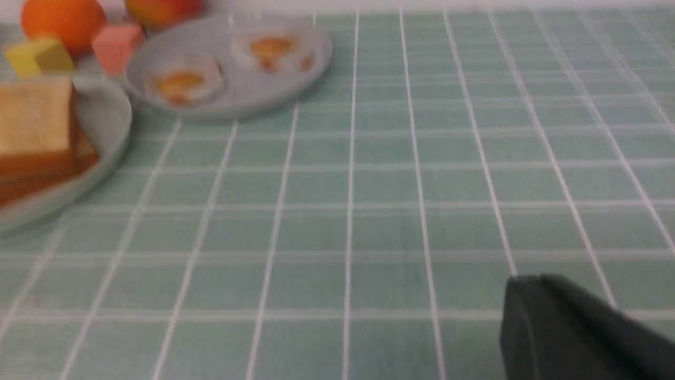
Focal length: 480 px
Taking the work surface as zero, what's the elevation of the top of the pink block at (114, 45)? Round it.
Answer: 4 centimeters.
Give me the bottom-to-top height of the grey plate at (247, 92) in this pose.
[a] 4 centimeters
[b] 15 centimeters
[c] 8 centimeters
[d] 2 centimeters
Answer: [d] 2 centimeters
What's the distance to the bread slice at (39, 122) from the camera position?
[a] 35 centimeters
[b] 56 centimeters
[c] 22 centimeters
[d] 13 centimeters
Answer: [a] 35 centimeters
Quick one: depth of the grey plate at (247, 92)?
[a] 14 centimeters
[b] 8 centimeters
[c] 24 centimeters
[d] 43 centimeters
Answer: [d] 43 centimeters
